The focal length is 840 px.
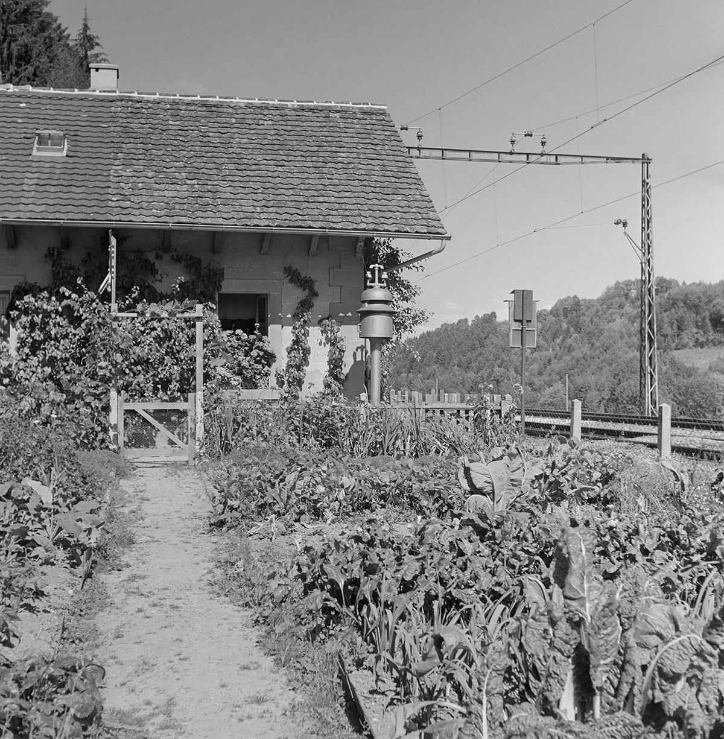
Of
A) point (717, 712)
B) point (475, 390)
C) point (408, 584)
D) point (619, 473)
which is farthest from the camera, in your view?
point (475, 390)

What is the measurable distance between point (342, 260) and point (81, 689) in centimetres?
1164

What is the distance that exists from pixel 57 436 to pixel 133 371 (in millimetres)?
2824

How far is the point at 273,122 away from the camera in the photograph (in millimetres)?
16750

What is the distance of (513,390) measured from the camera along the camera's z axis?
13305 mm

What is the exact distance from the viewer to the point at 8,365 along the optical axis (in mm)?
13039

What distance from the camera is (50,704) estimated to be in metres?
3.40

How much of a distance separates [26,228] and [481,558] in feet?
37.0

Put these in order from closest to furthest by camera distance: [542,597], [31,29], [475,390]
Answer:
1. [542,597]
2. [475,390]
3. [31,29]

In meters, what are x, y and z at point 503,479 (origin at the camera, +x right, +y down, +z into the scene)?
(1.01, 0.78, 5.98)

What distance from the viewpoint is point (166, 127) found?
16047mm

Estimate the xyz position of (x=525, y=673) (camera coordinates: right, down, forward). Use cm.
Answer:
(62, 116, 320)

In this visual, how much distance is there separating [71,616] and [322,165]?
462 inches

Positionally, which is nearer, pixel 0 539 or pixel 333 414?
pixel 0 539

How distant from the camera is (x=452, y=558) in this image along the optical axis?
475 cm

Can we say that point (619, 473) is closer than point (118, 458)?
Yes

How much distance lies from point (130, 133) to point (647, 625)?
1471 cm

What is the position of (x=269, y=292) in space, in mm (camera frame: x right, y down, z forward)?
(-1577, -1313, 14422)

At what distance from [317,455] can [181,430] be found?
323 centimetres

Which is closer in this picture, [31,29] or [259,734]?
[259,734]

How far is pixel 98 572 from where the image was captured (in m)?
6.13

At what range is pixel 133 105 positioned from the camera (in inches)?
654

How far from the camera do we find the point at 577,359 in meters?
56.9
